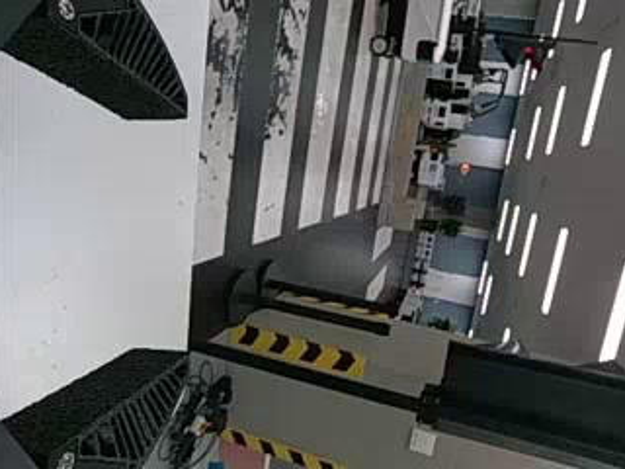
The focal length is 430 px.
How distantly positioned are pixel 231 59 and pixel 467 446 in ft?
7.271

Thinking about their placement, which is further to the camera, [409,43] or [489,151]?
[489,151]

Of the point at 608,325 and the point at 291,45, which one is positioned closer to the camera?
the point at 291,45

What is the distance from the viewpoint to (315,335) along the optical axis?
8.269 ft

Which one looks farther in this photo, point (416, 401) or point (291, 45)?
point (291, 45)

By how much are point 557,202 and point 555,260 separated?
1143mm

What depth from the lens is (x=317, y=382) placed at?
1.488 metres

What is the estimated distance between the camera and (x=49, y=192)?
0.384 metres

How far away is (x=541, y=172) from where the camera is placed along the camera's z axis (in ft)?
25.401

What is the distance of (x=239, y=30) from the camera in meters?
1.964

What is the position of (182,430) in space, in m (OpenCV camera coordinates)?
(-0.629, 0.959, 2.121)

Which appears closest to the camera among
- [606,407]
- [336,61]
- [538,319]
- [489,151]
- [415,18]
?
[606,407]

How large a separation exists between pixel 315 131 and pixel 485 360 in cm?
219.4

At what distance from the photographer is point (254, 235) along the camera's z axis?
2.546 meters

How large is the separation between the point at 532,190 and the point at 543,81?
9.392ft

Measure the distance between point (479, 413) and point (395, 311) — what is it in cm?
123.5

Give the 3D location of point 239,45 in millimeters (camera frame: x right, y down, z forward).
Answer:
(-336, -875, 1989)

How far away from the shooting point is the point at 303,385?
236.5 cm

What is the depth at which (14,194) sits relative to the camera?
0.356m

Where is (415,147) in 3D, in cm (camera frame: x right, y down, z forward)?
(193.8, -163.9, 786.2)

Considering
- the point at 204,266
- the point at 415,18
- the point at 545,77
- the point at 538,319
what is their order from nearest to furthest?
the point at 204,266
the point at 415,18
the point at 538,319
the point at 545,77

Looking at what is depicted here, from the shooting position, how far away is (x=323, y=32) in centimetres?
292.4

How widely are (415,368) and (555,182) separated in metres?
5.750
